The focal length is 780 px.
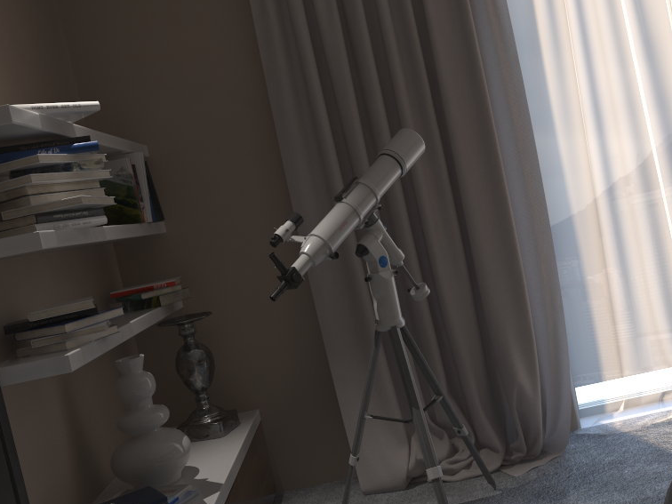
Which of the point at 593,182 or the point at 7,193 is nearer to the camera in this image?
the point at 7,193

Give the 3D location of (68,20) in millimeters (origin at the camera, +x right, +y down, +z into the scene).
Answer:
(-1100, -961, 3356)

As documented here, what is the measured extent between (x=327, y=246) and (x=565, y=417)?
56.1 inches

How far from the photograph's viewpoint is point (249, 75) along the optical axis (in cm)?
335

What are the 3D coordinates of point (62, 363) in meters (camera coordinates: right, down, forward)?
(-0.71, 0.29, 2.09)

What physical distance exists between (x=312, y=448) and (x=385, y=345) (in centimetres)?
58

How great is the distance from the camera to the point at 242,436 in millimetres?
3040

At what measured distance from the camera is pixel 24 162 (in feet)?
7.20

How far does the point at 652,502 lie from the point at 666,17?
1.96 m

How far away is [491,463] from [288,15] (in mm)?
2019

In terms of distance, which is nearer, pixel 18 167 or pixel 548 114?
pixel 18 167

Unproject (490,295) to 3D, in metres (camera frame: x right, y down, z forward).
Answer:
(0.63, 0.18, 3.13)

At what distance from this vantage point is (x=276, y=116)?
3275 mm

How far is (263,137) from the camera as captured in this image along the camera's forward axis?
11.0 feet

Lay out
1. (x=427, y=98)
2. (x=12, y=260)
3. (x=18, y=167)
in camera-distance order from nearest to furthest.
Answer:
(x=18, y=167) → (x=12, y=260) → (x=427, y=98)

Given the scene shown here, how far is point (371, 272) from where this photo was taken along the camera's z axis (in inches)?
105

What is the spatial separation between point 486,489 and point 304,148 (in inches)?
61.1

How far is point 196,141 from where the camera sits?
11.1 feet

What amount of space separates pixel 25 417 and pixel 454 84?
2.00m

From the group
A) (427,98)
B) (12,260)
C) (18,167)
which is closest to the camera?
(18,167)

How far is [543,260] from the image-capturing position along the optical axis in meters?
3.21

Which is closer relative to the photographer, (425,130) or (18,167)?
(18,167)

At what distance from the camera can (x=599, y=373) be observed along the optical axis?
332 centimetres
